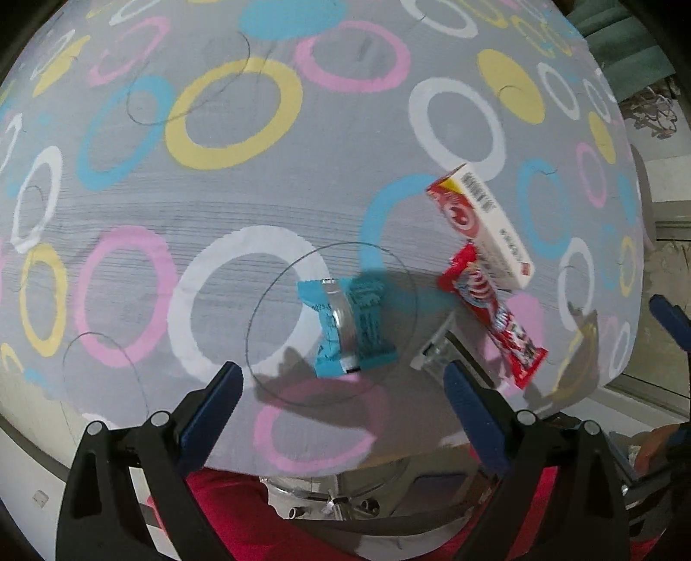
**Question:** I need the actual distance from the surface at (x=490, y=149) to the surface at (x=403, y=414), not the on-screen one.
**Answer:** roughly 0.239 m

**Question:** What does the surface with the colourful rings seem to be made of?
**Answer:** Fabric or a cloth-like sheet

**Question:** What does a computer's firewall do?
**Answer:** Blocks unwanted network traffic

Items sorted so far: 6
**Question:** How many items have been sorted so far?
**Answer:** 6 items

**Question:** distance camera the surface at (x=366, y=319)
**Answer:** roughly 0.146 m

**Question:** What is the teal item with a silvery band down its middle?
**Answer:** A small wrapped packet

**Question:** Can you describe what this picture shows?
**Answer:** A gripper reaches over a grey surface patterned with colourful rings, where a few small packets and a little box are lying.

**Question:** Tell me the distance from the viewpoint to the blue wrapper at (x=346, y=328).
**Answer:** roughly 0.142 m

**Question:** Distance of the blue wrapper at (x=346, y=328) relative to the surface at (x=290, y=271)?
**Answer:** roughly 0.052 m

